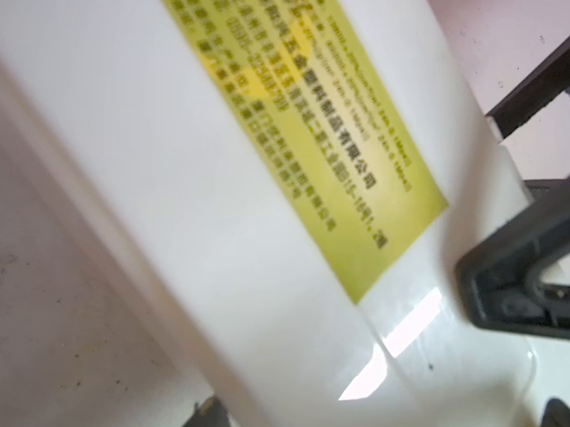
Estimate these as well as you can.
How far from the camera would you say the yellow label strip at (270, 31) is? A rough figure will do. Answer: 8 cm
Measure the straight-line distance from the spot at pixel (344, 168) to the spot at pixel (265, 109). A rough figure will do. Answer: 2 cm
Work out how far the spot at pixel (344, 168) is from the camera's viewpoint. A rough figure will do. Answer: 8 cm
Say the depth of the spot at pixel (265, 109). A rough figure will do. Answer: 8 cm
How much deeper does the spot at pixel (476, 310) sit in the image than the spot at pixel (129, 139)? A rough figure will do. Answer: 2 cm
